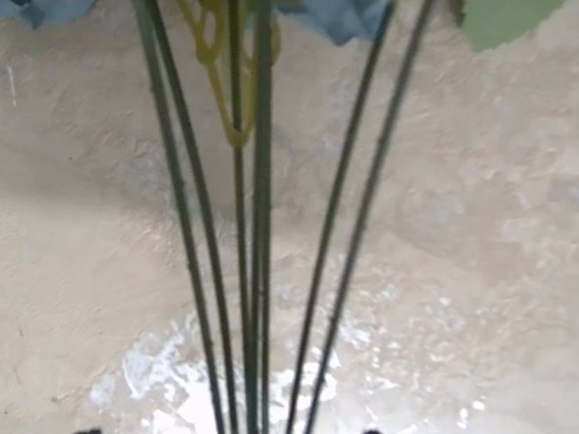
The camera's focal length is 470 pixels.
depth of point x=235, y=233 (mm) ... 144
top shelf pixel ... not found
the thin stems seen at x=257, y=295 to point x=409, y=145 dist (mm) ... 61
